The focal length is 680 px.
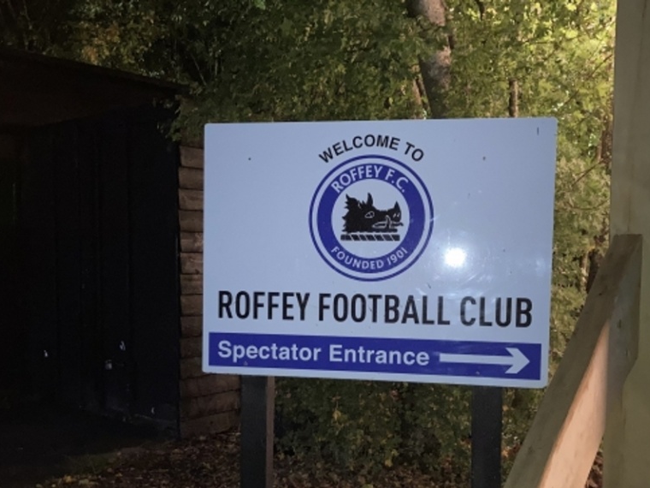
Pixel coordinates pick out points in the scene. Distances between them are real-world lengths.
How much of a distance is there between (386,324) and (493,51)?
2.13 m

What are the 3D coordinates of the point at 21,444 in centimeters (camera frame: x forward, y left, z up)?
(545, 243, -161)

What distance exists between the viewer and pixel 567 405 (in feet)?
6.72

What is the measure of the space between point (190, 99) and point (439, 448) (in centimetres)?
301

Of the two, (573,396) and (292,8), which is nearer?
(573,396)

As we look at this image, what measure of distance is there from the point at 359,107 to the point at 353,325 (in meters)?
2.01

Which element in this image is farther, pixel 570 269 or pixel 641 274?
pixel 570 269

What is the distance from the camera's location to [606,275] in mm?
2319

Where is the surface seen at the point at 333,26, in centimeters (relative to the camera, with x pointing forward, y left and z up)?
(378, -5, 122)

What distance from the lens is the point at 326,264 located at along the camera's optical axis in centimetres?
246

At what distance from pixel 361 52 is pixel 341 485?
8.71 feet

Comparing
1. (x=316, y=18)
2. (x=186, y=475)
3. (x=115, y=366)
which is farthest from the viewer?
(x=115, y=366)

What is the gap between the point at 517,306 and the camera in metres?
2.31

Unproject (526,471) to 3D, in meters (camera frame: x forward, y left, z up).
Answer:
(1.95, -0.58, -0.66)

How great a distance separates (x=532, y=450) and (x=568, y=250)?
92.4 inches

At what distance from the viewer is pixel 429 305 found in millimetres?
2366

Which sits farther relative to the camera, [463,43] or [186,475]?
[186,475]

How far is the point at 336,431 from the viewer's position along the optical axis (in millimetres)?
4203

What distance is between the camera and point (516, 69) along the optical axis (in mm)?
3848

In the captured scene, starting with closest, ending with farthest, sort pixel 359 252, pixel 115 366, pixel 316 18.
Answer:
1. pixel 359 252
2. pixel 316 18
3. pixel 115 366

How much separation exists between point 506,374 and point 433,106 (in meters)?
2.06

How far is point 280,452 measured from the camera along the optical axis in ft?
15.5

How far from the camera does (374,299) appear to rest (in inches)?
94.6
